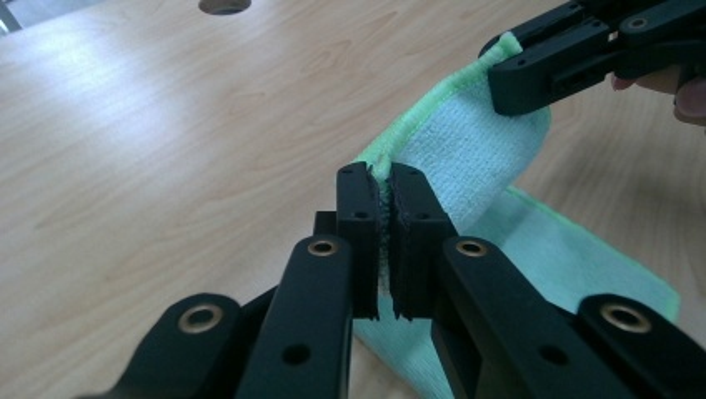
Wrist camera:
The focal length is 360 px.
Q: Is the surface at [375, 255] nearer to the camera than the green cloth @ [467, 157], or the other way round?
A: The surface at [375, 255].
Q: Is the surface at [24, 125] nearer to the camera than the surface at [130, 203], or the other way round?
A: The surface at [130, 203].
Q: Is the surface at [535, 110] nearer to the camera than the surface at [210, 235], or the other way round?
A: The surface at [535, 110].
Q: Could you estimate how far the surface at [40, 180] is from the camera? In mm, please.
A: 210 millimetres.
